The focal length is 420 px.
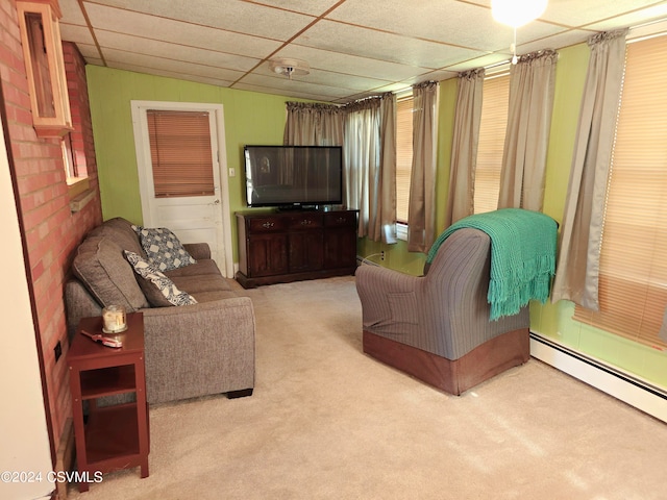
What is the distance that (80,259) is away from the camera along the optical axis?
2.13 m

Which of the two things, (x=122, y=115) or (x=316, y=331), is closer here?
(x=316, y=331)

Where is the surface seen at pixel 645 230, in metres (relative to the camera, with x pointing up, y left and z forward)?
(0.11, -1.73, 2.34)

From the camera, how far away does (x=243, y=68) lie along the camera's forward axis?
3.77 m

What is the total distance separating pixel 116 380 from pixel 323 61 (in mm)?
2679

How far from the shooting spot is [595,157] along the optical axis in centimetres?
247

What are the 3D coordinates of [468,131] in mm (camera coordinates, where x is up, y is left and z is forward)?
(964, -1099, 3434)

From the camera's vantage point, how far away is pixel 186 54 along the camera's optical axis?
345 cm

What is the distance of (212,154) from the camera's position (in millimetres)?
4844

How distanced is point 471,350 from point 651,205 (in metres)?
1.26

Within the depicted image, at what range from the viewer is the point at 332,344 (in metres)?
3.28

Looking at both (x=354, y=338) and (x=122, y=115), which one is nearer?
(x=354, y=338)

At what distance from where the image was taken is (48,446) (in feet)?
5.55

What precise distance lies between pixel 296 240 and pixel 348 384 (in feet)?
7.90

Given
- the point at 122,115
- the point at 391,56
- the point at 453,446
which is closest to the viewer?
the point at 453,446

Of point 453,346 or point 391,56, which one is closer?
point 453,346

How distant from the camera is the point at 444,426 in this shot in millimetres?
2236

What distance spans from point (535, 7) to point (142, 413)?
2303 mm

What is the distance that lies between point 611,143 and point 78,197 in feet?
11.3

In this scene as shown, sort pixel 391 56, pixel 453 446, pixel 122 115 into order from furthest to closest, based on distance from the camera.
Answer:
pixel 122 115, pixel 391 56, pixel 453 446

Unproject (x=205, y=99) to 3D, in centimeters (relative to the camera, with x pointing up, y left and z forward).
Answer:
(168, 142, 470)

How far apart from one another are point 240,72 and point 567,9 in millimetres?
2814

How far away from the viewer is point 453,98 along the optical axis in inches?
145
